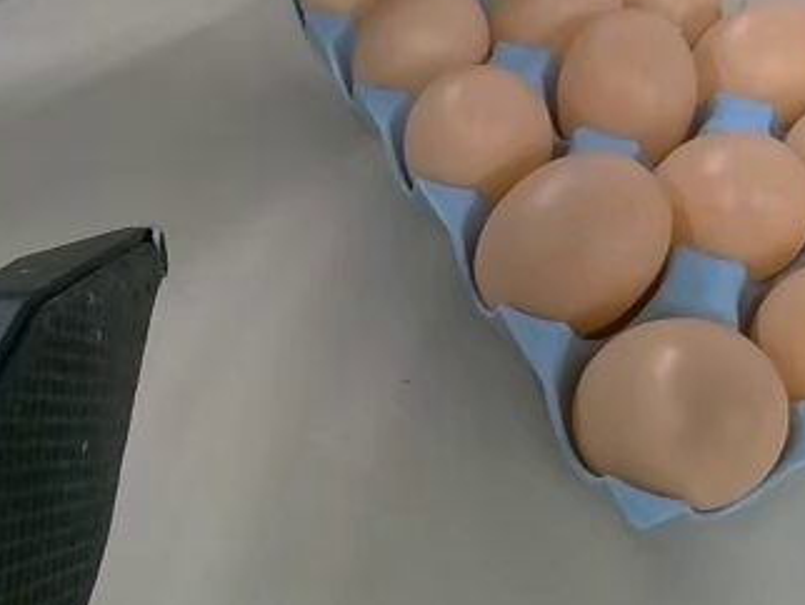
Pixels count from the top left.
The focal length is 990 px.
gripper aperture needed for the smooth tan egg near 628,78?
That'd be about 4.3 centimetres.

